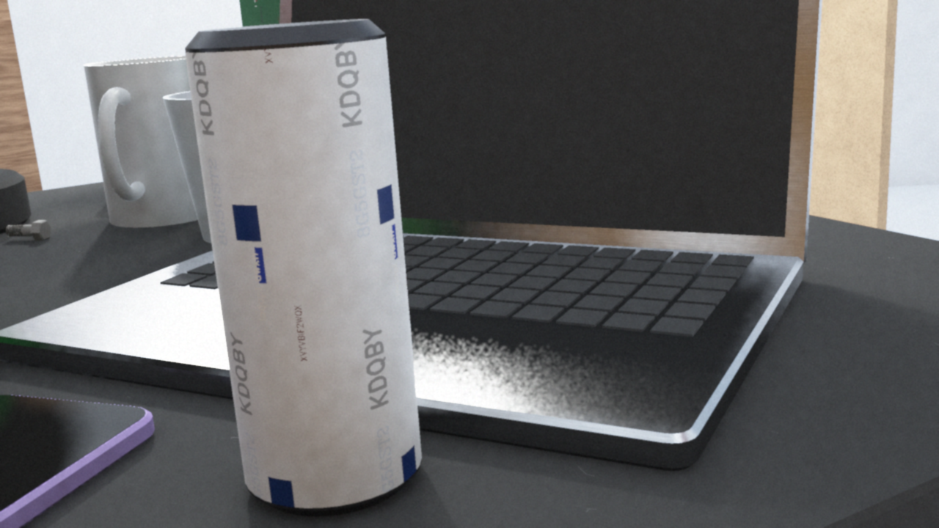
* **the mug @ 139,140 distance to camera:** 0.65 m.
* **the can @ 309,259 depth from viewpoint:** 0.25 m.
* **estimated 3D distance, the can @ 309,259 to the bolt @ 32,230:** 0.46 m.
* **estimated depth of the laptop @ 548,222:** 0.51 m.
